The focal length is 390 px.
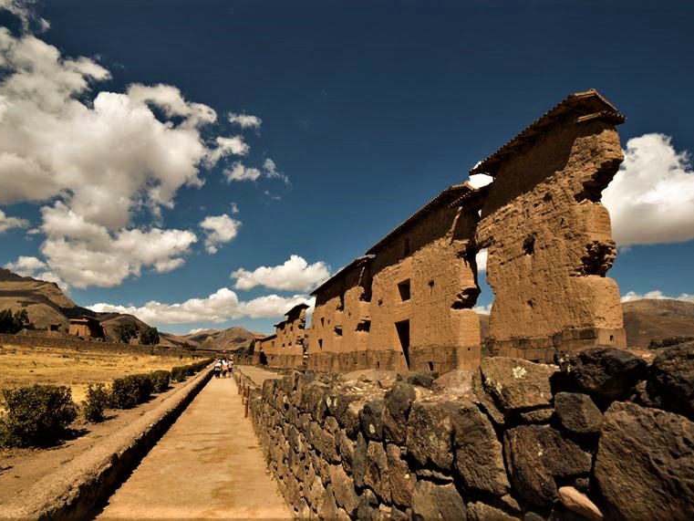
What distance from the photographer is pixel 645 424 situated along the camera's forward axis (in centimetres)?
182

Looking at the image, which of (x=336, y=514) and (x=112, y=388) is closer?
(x=336, y=514)

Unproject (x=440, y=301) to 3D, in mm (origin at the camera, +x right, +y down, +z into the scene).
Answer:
(3145, 1384, 13299)

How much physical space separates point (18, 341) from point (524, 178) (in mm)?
55413

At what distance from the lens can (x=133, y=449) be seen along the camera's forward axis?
8251 mm

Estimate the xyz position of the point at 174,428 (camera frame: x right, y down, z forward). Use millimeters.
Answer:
(-5672, 5527, 12850)

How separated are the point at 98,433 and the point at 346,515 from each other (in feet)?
32.5

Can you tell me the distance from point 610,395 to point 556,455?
0.46 meters

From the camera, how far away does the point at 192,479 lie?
7.78 metres

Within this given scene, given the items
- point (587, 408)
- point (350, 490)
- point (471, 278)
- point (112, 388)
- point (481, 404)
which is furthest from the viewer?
point (112, 388)

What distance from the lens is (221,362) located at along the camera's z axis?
4822 centimetres

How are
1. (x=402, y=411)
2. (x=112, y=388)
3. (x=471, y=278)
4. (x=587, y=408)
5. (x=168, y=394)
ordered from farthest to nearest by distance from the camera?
(x=168, y=394) > (x=112, y=388) > (x=471, y=278) > (x=402, y=411) > (x=587, y=408)

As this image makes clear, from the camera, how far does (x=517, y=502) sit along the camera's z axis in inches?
93.2

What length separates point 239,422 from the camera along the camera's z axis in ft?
47.1

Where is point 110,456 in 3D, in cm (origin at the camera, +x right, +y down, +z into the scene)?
(-415, 345, 683)

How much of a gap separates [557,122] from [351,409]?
8321 mm

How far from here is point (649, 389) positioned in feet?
6.14

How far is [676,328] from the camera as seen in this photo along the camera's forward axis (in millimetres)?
32312

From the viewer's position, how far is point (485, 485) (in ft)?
8.28

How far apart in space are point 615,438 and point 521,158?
9.77 metres

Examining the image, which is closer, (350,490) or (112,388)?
(350,490)

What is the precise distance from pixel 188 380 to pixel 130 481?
23.3 metres
